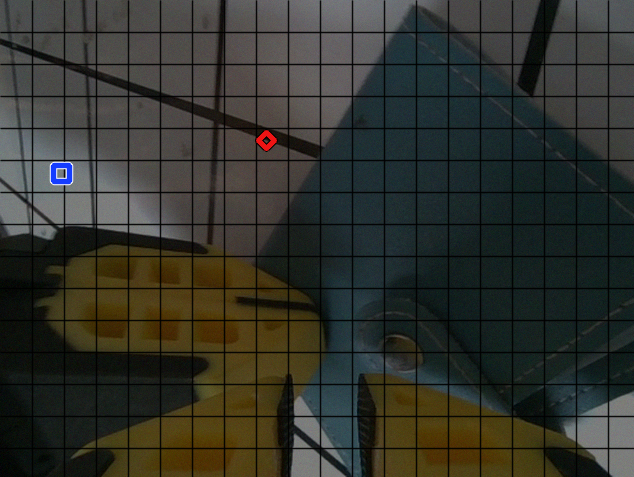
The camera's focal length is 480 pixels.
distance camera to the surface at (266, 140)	15 centimeters
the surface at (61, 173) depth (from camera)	27 centimeters
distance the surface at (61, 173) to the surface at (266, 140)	18 centimeters
